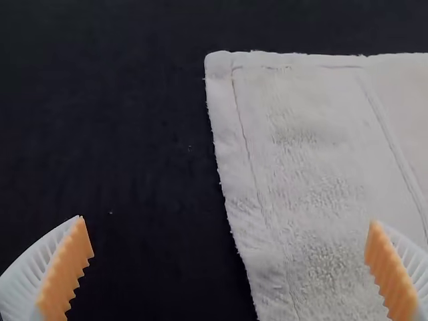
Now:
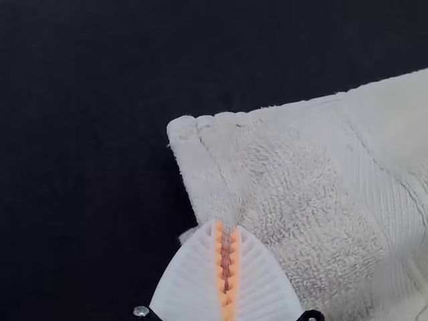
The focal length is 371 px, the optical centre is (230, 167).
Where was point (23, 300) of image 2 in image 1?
out of view
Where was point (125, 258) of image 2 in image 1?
out of view
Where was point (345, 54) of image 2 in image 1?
out of view
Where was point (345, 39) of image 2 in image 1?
out of view
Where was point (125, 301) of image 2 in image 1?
out of view
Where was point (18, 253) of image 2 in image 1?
out of view
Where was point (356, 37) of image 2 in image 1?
out of view
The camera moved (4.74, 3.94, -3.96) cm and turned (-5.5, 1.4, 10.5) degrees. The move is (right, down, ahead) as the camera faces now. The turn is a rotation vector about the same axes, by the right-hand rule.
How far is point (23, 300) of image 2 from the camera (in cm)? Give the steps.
Same point in image 1: out of view, so can't triangulate
Depth by eye ≈ 14.0 cm
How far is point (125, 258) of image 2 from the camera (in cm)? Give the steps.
Same point in image 1: out of view, so can't triangulate
Depth by eye ≈ 15.3 cm
